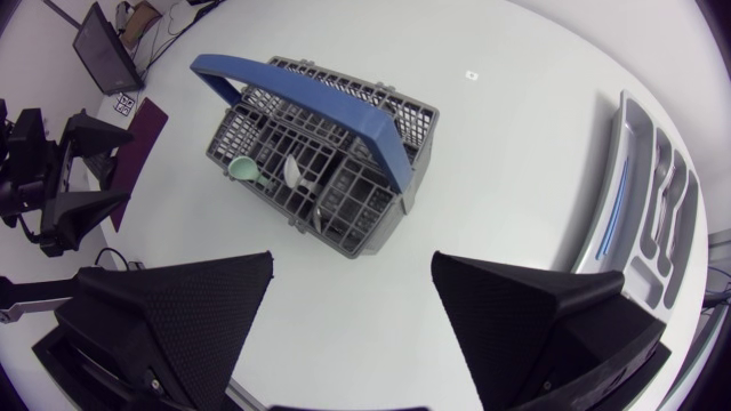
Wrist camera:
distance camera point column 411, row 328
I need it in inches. Around 11.0 inches
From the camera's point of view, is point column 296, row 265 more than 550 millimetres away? No
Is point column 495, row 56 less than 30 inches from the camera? Yes
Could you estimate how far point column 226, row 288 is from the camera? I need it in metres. Around 0.069 metres
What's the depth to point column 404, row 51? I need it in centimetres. Around 37.7 centimetres
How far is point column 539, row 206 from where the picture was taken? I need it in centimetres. Around 27.3 centimetres
